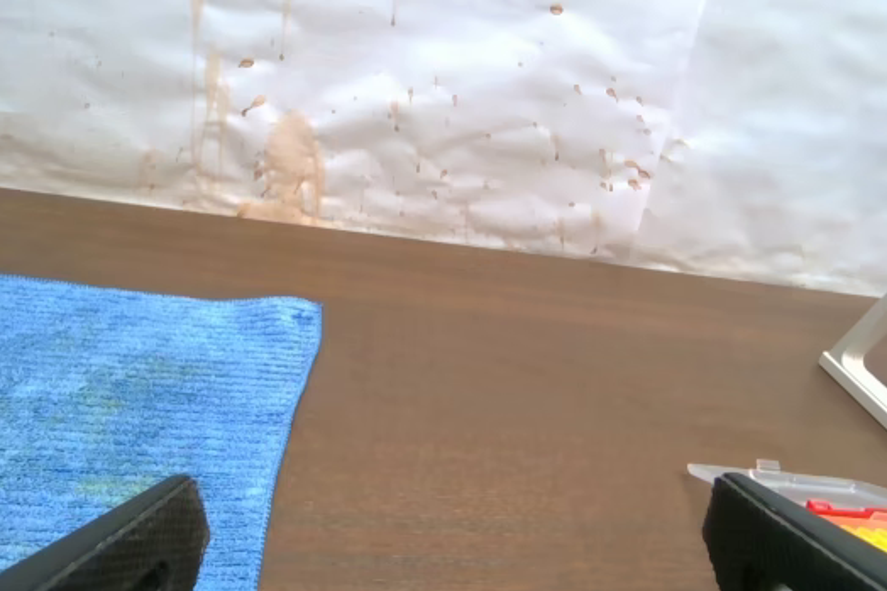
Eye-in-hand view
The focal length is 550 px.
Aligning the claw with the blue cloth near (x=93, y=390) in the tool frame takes 225 millimeters to the left and 120 millimeters down.
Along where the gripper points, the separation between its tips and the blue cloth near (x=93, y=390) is 189 millimeters.
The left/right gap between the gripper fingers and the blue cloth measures 225 millimeters to the left.
